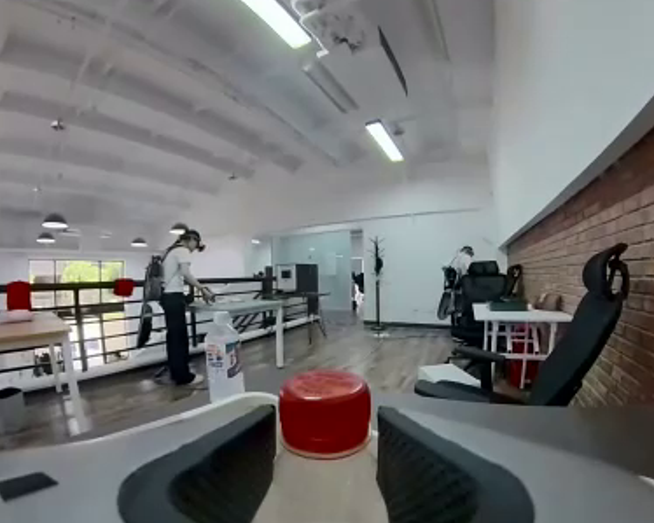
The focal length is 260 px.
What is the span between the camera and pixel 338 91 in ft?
7.863

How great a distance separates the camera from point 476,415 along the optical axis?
15.91 inches

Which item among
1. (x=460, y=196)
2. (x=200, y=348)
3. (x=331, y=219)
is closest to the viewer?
(x=200, y=348)

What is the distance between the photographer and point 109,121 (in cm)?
339.4

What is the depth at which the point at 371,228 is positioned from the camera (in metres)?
5.278

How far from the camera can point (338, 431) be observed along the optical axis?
0.264 ft

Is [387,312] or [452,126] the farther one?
[387,312]

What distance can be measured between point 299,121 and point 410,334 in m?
3.987

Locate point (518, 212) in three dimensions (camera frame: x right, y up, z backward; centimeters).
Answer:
(180.6, 48.6, -217.3)

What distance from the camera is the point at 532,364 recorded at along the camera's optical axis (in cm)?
181.2

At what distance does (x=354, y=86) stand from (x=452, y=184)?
9.820ft

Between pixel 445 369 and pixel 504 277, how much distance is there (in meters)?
1.538

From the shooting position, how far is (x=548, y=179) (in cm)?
126.1

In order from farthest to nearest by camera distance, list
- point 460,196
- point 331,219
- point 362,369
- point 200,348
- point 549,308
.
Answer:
point 331,219 > point 460,196 > point 200,348 > point 362,369 > point 549,308

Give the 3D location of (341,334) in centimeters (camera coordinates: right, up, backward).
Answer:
(26.2, -128.8, -449.0)

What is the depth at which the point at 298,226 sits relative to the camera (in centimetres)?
603.1

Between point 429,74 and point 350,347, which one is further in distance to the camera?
point 350,347

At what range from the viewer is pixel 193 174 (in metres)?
5.383

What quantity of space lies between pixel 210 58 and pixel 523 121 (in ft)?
10.376

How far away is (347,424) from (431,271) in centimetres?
497.1

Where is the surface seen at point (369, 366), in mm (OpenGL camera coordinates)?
(494, -1200, -2854)

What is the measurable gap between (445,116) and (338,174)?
108.03 inches

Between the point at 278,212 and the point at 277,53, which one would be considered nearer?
the point at 277,53
